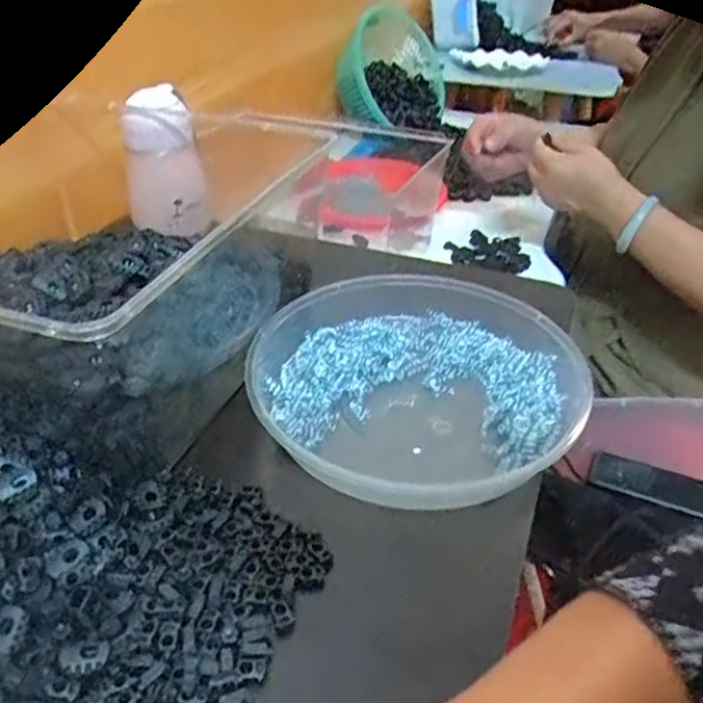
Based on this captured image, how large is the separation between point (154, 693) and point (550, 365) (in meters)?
0.332

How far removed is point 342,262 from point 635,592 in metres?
0.471

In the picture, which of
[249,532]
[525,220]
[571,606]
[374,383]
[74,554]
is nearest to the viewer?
[571,606]

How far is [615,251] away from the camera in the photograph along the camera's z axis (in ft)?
2.489

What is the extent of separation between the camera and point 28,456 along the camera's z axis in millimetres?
376

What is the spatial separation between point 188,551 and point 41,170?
17.97 inches

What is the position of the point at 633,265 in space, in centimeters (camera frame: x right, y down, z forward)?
(33.4, -10.1, 75.5)

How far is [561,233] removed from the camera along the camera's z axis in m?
0.964

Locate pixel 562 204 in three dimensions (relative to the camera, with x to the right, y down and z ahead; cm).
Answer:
(26.2, -18.3, 79.3)

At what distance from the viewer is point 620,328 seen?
33.77 inches

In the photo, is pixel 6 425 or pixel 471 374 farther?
pixel 471 374

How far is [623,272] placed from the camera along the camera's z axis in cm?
77.8

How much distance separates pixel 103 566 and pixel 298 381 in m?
0.189

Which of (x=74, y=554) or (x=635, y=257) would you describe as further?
(x=635, y=257)

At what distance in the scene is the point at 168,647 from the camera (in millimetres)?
309

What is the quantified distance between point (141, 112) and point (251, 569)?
1.371 ft

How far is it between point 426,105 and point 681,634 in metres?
1.125

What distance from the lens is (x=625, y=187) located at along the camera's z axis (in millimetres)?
701

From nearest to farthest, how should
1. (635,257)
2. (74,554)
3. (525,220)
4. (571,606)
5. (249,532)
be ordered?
(571,606), (74,554), (249,532), (635,257), (525,220)

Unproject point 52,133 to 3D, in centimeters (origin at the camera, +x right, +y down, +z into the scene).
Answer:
(-29.1, -21.2, 62.1)

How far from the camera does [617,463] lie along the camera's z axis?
0.677 metres

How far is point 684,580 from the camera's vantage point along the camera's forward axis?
0.885ft

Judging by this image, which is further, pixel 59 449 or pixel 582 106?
pixel 582 106
